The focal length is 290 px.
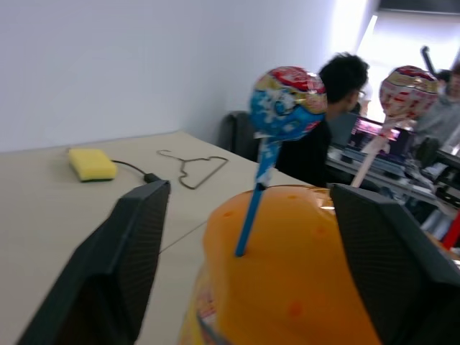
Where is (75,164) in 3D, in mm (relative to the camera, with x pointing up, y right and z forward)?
(18, -301, 547)

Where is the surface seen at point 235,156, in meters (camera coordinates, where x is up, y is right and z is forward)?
(0.057, 0.018, 0.927)

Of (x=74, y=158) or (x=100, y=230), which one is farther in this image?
(x=74, y=158)

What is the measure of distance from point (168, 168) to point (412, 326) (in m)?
0.669

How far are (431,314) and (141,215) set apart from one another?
7.2 cm

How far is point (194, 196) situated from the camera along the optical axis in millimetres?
619

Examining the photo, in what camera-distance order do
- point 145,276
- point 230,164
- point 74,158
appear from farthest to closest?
1. point 230,164
2. point 74,158
3. point 145,276

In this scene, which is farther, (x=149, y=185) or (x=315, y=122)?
(x=315, y=122)

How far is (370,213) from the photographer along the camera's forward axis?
0.258ft

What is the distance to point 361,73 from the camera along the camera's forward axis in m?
1.057

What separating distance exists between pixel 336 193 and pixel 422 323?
4.9cm

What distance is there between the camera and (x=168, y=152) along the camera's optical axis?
79.3 centimetres

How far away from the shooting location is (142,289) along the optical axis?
0.243 ft

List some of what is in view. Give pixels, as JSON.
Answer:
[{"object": "person", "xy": [305, 154]}]

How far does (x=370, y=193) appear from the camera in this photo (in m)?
0.093

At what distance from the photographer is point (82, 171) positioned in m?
0.520

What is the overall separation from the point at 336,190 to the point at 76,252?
85mm

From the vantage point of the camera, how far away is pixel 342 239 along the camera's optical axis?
95 millimetres
